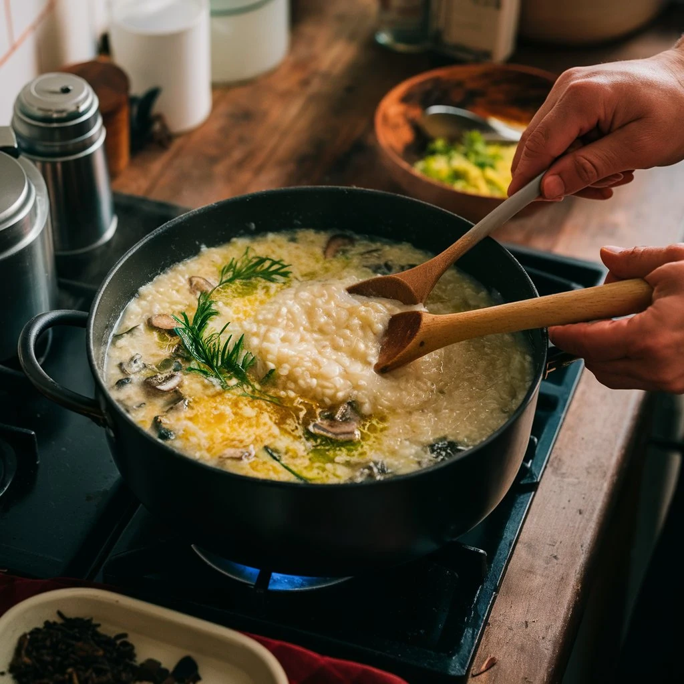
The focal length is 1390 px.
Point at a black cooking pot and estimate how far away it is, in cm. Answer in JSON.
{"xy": [298, 507], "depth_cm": 78.3}
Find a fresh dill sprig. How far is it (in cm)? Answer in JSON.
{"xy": [216, 351], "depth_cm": 91.4}
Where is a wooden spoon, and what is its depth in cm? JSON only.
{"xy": [506, 318], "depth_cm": 85.0}
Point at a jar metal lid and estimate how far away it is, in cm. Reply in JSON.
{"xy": [56, 115], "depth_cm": 104.6}
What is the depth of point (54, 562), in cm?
88.9
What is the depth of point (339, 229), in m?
1.026
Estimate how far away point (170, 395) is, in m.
0.895
